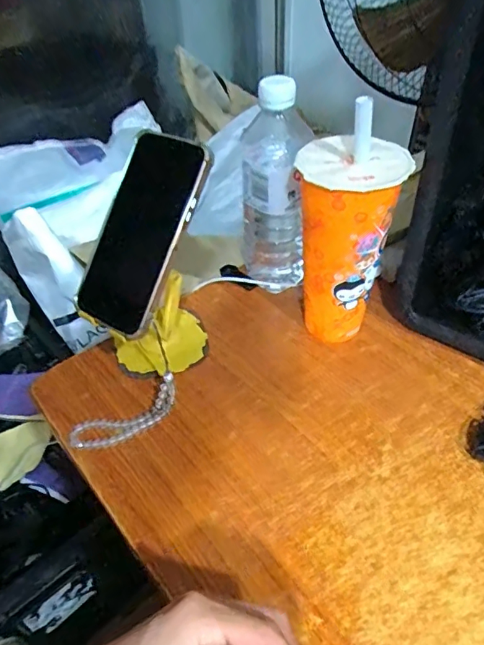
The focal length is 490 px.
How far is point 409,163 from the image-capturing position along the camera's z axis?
1.244ft

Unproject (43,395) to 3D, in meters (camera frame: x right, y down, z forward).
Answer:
(-0.184, 0.068, 0.453)

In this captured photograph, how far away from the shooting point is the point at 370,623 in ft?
1.014

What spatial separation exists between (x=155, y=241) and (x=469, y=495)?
342 millimetres

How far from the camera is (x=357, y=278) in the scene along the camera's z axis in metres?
0.424

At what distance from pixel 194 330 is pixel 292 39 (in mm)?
1196

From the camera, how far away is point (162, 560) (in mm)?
342

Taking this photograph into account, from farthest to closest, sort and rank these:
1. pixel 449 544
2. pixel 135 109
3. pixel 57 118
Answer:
pixel 57 118
pixel 135 109
pixel 449 544

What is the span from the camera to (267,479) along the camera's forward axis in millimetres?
383

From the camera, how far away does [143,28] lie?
1470 mm

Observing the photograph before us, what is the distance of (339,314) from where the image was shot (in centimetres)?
45.3

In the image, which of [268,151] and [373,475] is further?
[268,151]

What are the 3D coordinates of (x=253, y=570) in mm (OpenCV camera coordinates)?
(8, 171, 335)

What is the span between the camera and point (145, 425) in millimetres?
420

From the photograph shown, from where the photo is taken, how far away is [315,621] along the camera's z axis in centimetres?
31.0

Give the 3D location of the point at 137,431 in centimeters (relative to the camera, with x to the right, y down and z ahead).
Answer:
(-8.9, 9.3, 41.6)

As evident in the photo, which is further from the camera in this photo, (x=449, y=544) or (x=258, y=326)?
(x=258, y=326)

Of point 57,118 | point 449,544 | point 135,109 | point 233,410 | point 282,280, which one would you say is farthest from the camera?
point 57,118

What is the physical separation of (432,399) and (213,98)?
0.893m

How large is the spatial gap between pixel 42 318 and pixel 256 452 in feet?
2.244

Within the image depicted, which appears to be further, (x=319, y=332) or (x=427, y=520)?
(x=319, y=332)

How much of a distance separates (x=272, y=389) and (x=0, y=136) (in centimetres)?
123.2

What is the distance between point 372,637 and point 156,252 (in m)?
0.358
